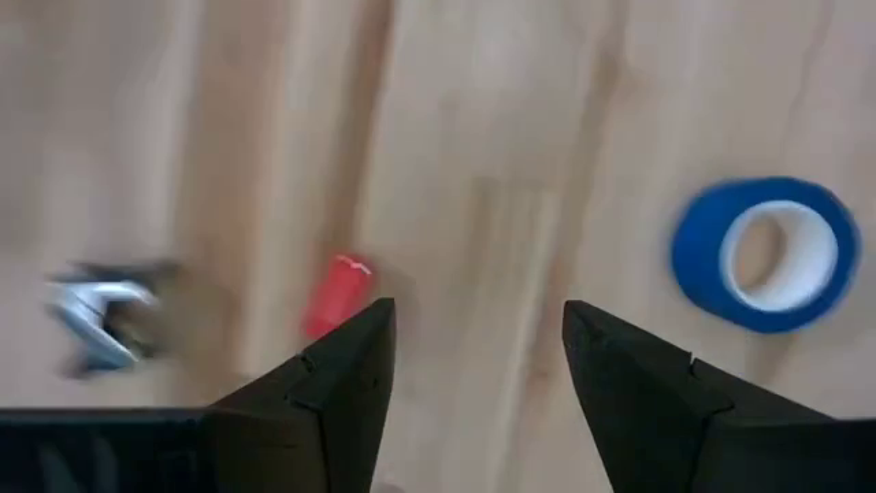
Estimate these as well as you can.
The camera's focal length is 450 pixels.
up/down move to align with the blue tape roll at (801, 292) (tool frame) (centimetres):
down 2.1
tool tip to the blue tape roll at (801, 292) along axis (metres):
0.065
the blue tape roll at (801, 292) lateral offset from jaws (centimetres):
right 13.6
